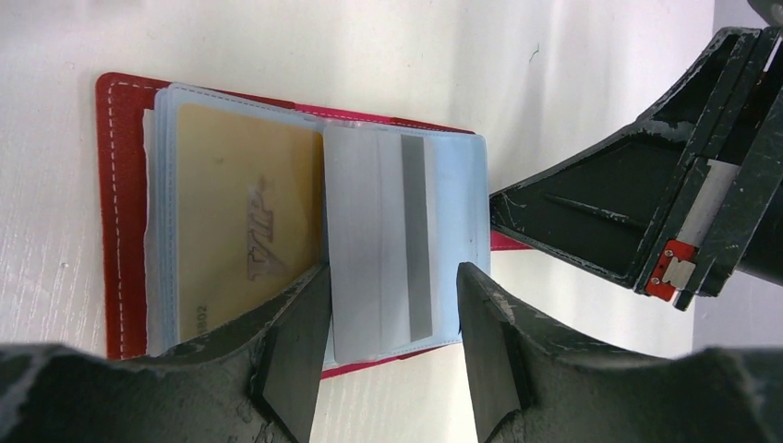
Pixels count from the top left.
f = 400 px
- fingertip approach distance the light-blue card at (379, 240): 1.1 cm
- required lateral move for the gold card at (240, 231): left
